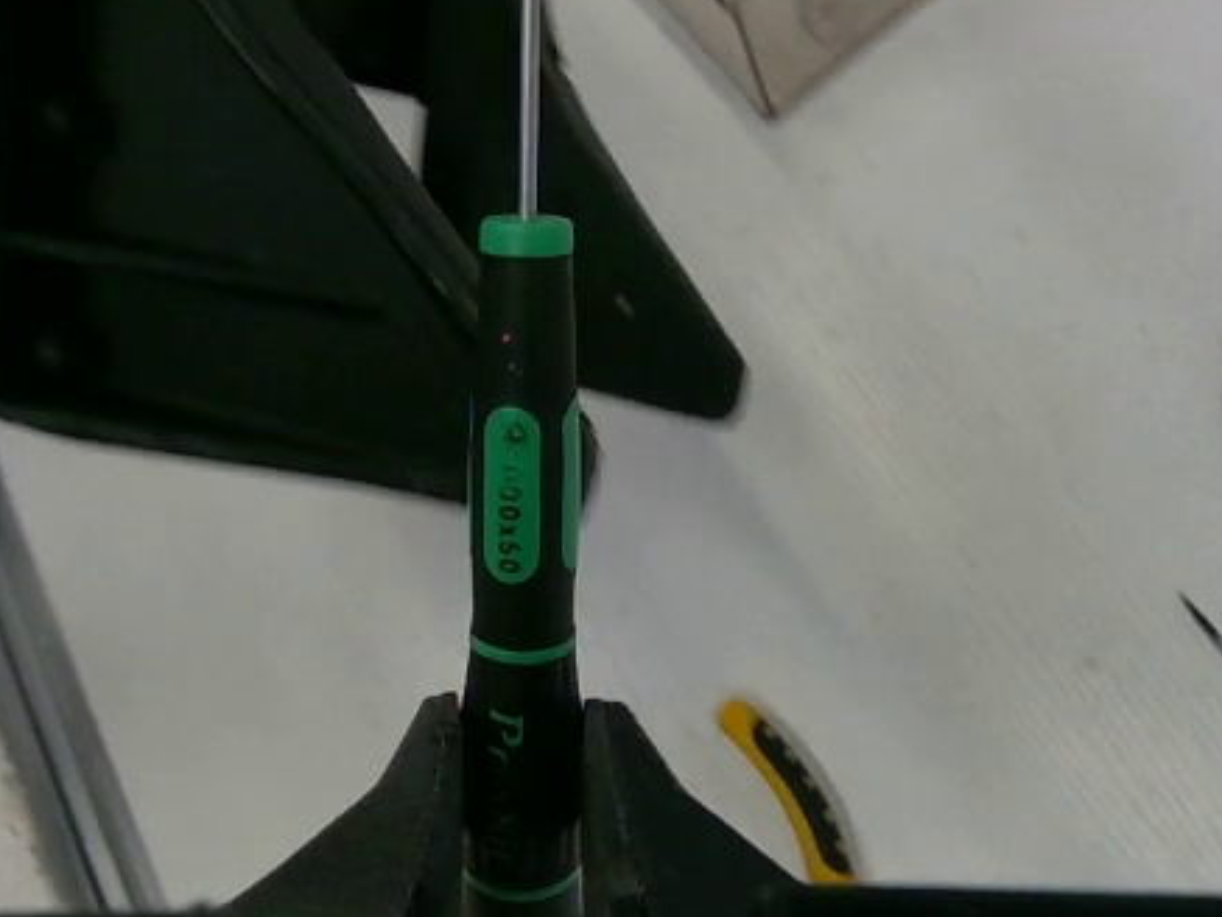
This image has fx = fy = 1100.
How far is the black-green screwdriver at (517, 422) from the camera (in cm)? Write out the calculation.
Physical size ~ 1.2 cm
Edge pixels: (473, 422), (580, 422)
Size in pixels = 580 - 473 = 107 px
Distance = focal length * physical size / size in pixels = 1100 * 1.2 / 107 = 12.3 cm
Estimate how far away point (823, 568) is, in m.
0.334
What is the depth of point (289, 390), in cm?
14.0
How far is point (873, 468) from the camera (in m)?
0.334
